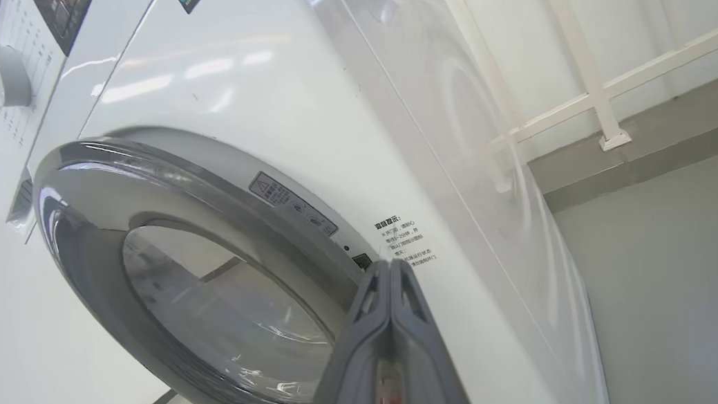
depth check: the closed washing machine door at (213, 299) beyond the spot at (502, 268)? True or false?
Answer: true
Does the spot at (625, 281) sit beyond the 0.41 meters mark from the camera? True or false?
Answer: true
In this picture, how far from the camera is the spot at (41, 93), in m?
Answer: It's about 0.31 meters away.
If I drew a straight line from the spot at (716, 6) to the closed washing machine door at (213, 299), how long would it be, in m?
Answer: 1.18 meters
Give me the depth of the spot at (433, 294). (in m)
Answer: 0.25 meters.
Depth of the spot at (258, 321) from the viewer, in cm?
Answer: The camera is 48 centimeters from the spot at (258, 321).
